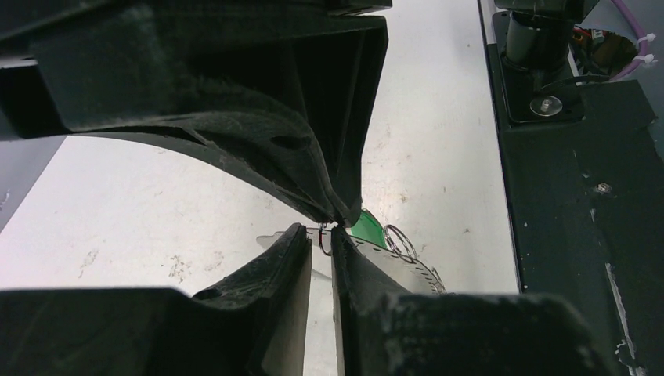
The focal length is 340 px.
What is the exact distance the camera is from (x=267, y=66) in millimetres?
64

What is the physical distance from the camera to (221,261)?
1.236 feet

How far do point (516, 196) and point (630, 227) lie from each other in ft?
0.29

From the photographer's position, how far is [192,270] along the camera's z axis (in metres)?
0.38

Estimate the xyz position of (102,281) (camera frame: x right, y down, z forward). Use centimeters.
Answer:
(-27.7, 10.9, 40.8)

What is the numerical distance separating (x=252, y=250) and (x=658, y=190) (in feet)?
1.26

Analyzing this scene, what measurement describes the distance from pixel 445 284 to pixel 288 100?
0.28 m

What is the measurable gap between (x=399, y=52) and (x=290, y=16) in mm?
466

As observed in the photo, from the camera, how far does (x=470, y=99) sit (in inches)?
15.85

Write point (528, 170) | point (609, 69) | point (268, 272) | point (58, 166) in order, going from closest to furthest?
1. point (268, 272)
2. point (528, 170)
3. point (609, 69)
4. point (58, 166)

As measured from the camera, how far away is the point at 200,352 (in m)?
0.04

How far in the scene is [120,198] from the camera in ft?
1.57

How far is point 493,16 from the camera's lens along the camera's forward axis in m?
0.46

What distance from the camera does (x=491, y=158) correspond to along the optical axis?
0.35m

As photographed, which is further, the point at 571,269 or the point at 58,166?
the point at 58,166

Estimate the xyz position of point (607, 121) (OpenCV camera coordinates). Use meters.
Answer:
(0.280, -0.071, 0.338)

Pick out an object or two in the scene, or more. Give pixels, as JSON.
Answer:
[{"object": "keyring", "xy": [324, 242]}, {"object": "green tag", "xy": [366, 228]}, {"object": "silver key blade", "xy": [395, 258]}]

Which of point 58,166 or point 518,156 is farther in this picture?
point 58,166
